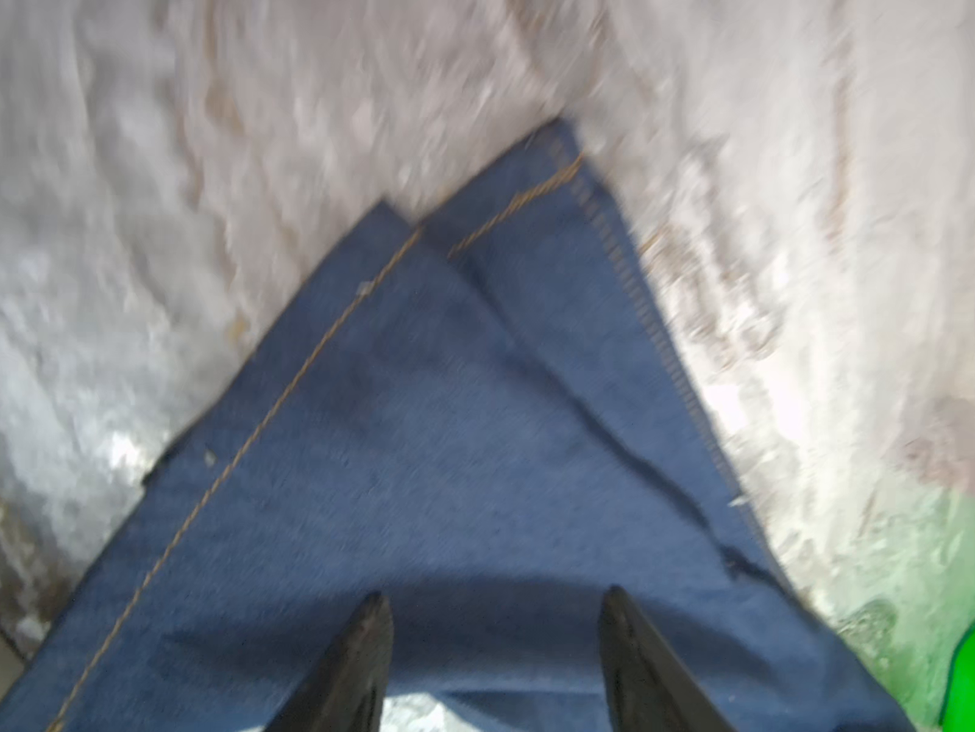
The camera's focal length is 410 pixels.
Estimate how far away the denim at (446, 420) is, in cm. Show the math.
Physical size ≈ 18.5 cm
Edges: (446, 202), (446, 701)
Size in pixels = 701 − 202 = 499 px
Depth = focal length × physical size ÷ size in pixels = 410 × 18.5 ÷ 499 = 15.2 cm
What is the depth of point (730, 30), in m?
0.146
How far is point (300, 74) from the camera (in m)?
0.104
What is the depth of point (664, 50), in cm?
13.9
